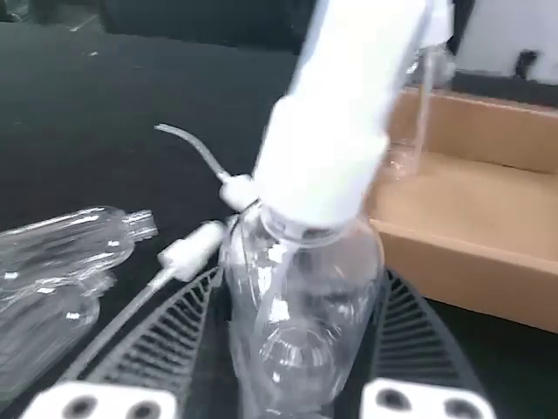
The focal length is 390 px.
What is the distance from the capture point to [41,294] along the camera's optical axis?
0.244m

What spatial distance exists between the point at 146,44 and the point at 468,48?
52.60 inches

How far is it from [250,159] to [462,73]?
0.851 ft

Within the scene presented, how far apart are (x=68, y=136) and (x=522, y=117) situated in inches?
15.06

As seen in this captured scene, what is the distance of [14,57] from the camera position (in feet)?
1.502

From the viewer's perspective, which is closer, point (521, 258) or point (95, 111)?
point (521, 258)

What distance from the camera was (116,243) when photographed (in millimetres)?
273

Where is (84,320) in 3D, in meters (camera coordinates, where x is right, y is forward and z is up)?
(-0.112, 0.235, -0.069)

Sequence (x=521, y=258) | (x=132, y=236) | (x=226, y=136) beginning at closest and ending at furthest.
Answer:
(x=521, y=258)
(x=132, y=236)
(x=226, y=136)

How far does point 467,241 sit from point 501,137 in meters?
0.099

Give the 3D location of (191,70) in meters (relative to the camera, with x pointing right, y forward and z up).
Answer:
(-0.091, 0.437, 0.147)

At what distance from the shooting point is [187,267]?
0.848 ft

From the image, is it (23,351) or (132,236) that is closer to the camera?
(23,351)

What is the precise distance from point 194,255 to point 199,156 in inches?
4.37

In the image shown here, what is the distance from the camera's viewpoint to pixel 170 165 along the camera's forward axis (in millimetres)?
340

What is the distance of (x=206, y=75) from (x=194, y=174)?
151mm

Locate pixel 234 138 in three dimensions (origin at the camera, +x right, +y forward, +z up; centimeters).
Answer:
(-3.6, 36.0, 6.0)

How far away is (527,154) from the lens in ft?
1.045

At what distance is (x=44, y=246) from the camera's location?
10.68 inches

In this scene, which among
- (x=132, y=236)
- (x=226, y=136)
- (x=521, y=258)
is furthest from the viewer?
(x=226, y=136)

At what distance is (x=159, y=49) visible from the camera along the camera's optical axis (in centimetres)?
46.6

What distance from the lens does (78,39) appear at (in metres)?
0.476
